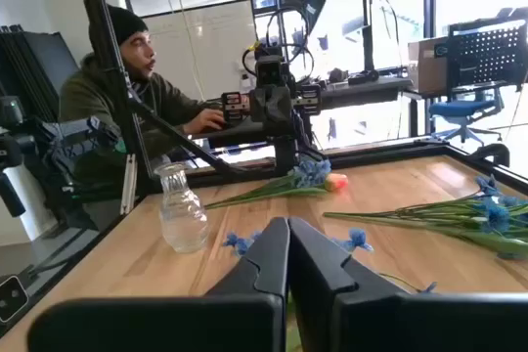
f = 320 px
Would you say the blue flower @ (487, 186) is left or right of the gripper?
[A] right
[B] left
[A] right
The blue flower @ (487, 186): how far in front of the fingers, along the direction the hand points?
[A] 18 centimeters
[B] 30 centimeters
[B] 30 centimeters
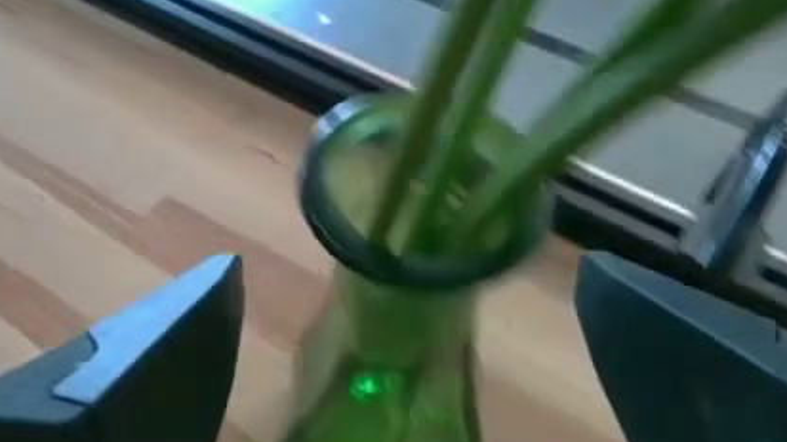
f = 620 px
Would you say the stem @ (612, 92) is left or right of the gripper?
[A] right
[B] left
[A] right
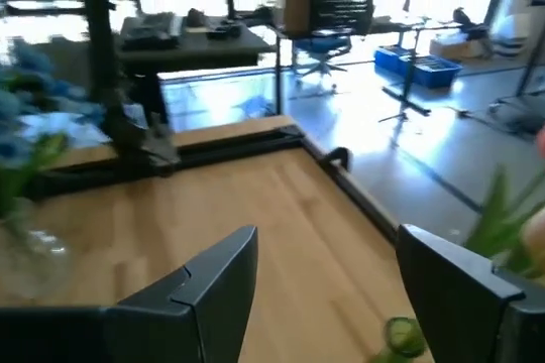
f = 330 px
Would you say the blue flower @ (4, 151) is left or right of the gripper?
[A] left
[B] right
[A] left
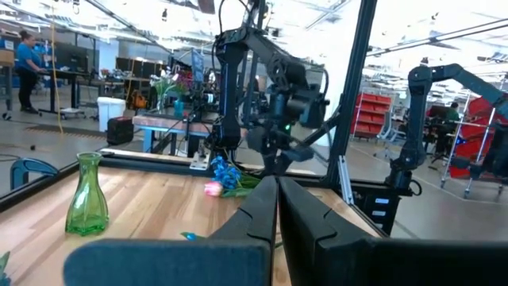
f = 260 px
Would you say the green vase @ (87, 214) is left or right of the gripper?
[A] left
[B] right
[A] left
